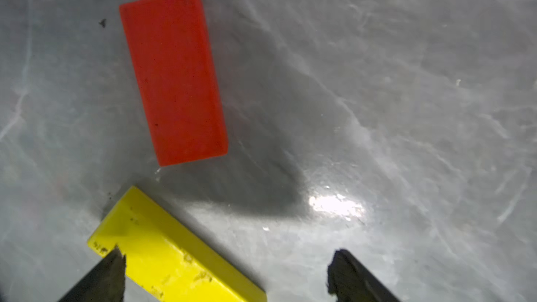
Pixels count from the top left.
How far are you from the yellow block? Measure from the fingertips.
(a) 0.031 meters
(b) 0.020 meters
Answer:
a
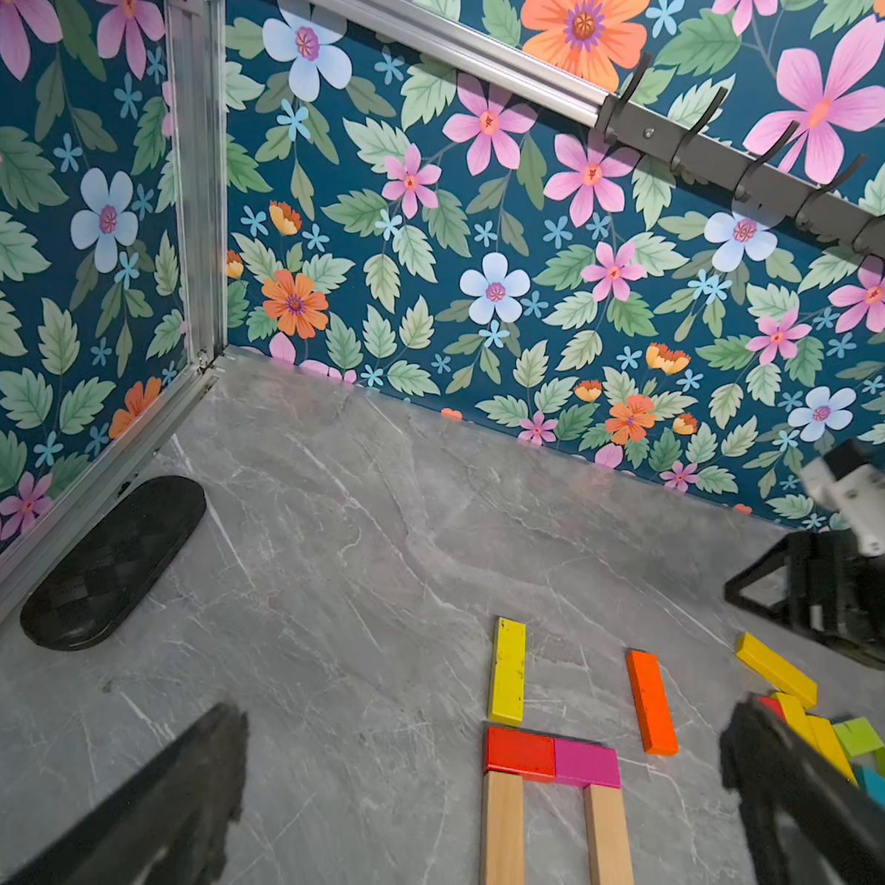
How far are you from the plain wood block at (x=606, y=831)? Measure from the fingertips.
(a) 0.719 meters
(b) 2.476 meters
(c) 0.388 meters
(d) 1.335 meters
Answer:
c
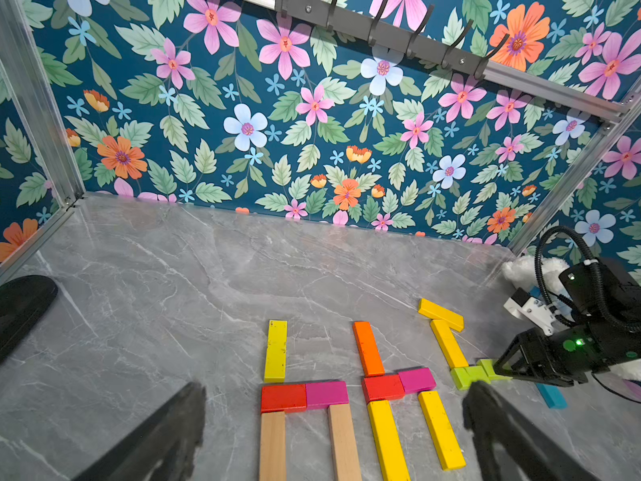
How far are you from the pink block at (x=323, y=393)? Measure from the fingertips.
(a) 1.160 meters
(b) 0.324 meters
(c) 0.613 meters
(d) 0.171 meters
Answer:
b
